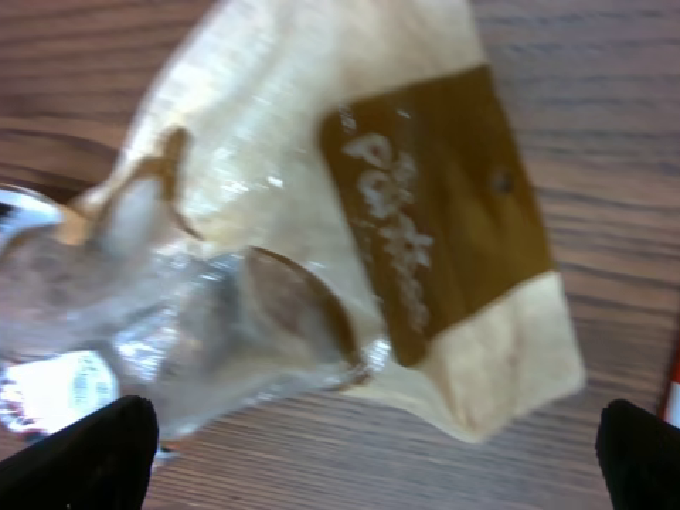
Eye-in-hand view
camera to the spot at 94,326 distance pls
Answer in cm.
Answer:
15.8 centimetres
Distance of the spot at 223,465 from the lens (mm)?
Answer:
198 millimetres
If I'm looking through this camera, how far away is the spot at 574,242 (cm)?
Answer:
14.0 centimetres
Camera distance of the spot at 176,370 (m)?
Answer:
0.153 metres
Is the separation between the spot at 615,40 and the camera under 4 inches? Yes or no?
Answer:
no
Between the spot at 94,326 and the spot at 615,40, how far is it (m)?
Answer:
0.183 metres
